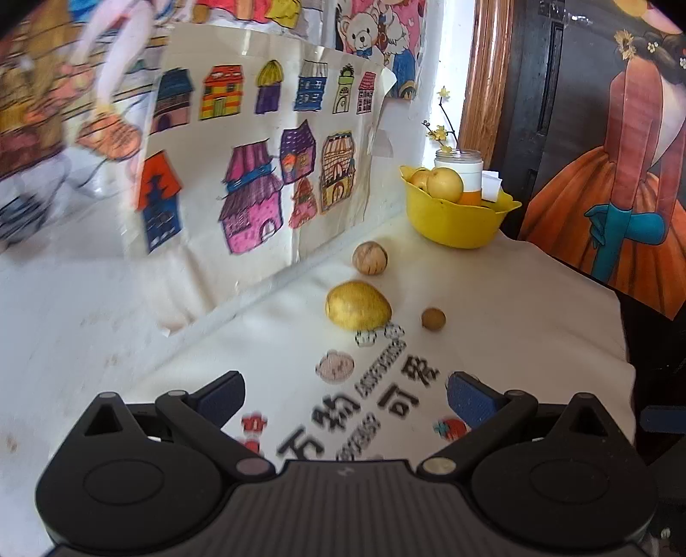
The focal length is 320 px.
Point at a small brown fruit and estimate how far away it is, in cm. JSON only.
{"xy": [370, 258], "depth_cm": 42.4}
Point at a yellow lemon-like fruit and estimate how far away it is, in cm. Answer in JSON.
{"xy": [356, 306], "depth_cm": 32.2}
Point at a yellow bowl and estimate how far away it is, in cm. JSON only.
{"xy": [467, 227], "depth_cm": 46.6}
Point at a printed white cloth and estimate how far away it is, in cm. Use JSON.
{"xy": [329, 391], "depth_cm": 28.5}
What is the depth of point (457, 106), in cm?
51.8
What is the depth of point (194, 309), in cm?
27.0
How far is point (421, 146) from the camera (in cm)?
56.3
